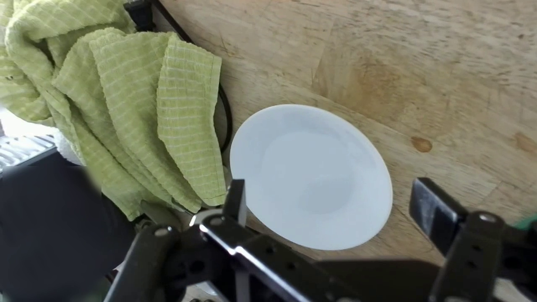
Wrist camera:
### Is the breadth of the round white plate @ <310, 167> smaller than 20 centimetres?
yes

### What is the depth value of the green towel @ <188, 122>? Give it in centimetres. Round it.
33 centimetres.

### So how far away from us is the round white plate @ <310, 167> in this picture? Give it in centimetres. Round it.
I'd say 32 centimetres.

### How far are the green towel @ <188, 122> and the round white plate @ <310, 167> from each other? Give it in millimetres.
roughly 138 millimetres

